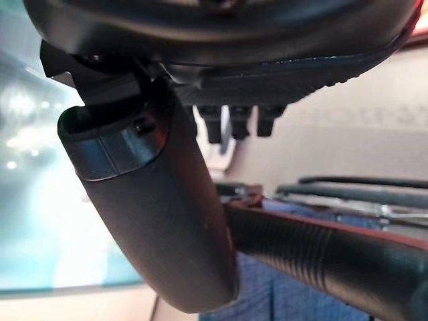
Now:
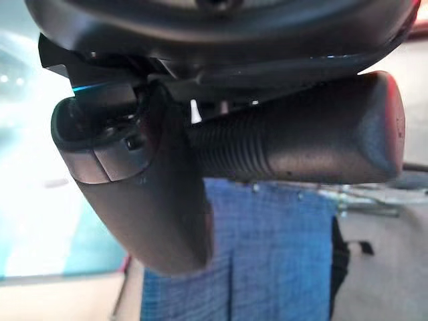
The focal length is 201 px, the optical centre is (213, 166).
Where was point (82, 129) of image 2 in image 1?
on the gripper
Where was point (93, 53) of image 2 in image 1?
on the gripper
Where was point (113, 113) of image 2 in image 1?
on the gripper
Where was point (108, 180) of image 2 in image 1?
on the gripper
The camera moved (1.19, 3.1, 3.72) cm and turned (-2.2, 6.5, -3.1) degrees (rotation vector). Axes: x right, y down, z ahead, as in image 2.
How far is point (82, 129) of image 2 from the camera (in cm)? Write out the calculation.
Match in image 1: it moves with the camera, so can't triangulate
Depth by eye: about 5.6 cm
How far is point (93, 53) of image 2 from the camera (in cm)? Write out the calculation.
Match in image 1: it moves with the camera, so can't triangulate
Depth by eye: about 4.9 cm
